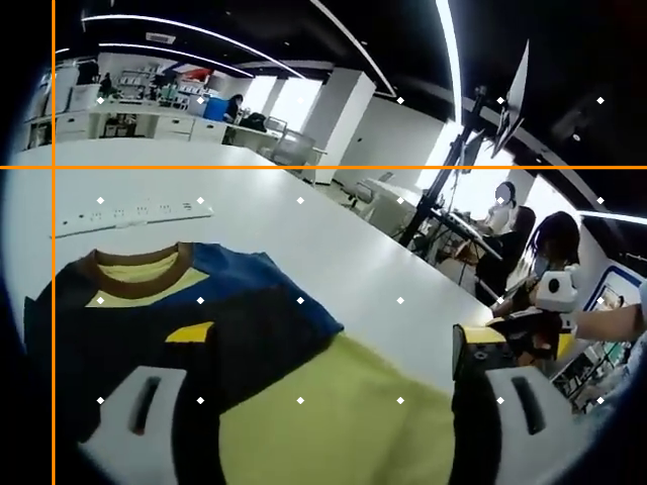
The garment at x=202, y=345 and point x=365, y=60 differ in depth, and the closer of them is the garment at x=202, y=345.
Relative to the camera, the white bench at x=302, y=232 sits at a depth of 1.3 feet.
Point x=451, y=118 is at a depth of 12.0 feet.
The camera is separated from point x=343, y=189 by 15.2 feet.
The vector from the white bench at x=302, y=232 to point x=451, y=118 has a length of 16.2 feet.
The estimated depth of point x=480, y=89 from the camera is 1.8 feet.
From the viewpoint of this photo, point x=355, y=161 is 15.5 feet away.
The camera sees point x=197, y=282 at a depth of 0.6 feet.
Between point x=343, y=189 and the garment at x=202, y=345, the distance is 15.4 feet.
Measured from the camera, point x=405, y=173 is 14.1 feet away.
